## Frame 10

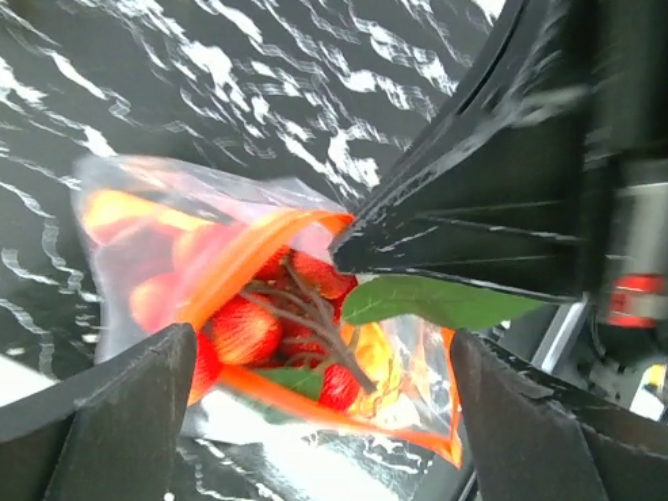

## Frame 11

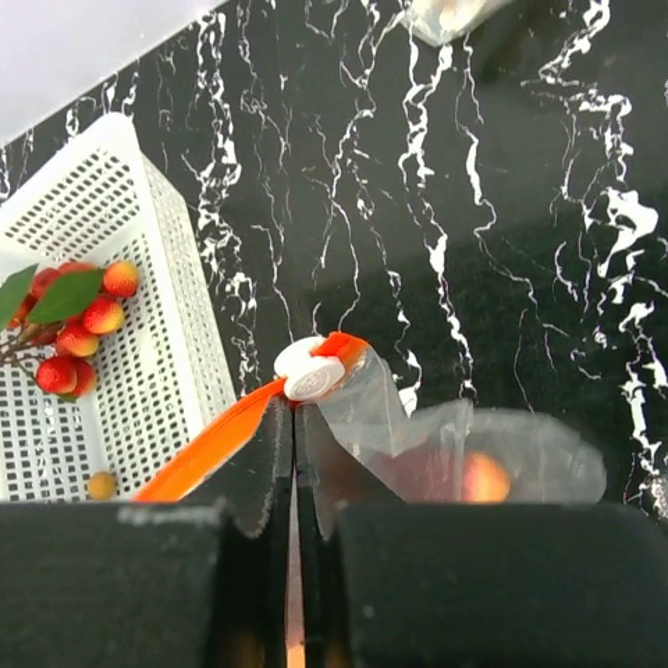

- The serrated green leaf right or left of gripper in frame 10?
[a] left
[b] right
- b
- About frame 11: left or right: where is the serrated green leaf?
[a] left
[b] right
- a
